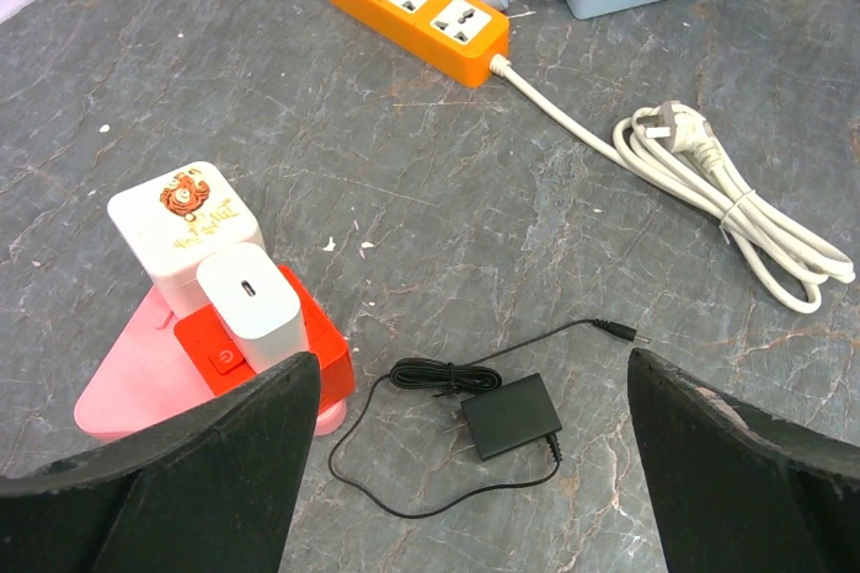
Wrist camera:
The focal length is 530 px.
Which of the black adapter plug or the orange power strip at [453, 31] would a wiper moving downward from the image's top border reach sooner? the orange power strip
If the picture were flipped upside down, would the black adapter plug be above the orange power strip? yes
